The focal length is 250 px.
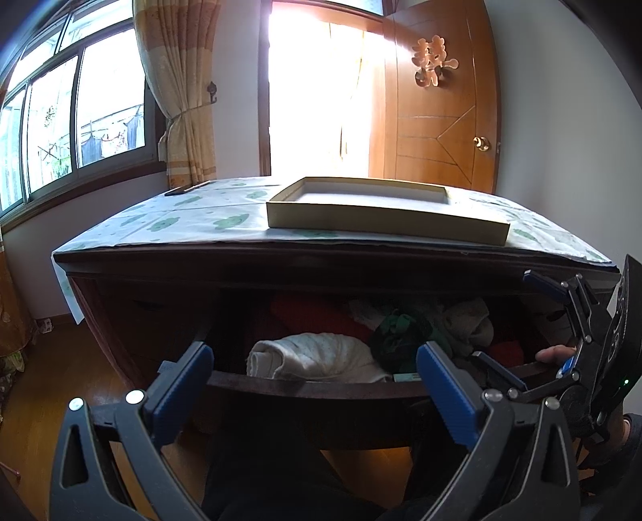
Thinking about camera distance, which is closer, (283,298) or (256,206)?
(283,298)

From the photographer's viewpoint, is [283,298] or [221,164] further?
[221,164]

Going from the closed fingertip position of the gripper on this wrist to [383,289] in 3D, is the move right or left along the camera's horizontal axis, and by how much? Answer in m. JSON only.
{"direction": "right", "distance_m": 0.072}

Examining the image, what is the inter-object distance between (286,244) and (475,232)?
0.211m

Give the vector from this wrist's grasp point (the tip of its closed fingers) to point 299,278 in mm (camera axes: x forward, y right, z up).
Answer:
(120, -15, 30)

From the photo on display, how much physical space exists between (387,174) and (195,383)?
1.620m

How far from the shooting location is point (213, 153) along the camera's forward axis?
42.26 inches

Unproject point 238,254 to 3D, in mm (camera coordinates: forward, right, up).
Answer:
(239, -77, 20)

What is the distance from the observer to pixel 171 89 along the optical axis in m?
0.769

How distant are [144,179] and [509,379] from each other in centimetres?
145.7

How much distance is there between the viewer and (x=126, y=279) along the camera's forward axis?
0.277 meters

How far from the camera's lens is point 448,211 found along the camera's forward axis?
367 mm

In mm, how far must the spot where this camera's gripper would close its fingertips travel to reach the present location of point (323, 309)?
136

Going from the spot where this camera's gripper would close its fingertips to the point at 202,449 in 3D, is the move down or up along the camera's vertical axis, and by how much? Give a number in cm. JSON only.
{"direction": "down", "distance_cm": 57.9}

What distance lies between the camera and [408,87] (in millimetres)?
1029

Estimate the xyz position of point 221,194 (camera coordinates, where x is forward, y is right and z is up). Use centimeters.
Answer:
(48.2, -20.0, 17.0)

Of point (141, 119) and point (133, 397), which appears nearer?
point (133, 397)

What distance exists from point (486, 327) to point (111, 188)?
1.572 m

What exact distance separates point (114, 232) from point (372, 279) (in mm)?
409

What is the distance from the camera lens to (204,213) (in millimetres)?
353

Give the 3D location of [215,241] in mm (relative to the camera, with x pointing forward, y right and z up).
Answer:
(246, -106, 34)

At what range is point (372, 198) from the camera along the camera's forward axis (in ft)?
1.389

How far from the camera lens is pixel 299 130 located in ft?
8.484

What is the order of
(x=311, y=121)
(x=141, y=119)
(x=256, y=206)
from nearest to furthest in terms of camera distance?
(x=256, y=206)
(x=141, y=119)
(x=311, y=121)

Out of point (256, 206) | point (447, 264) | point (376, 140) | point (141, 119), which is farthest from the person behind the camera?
point (376, 140)

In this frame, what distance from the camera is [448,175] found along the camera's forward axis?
3.343 feet

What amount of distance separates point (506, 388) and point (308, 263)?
8.23 inches
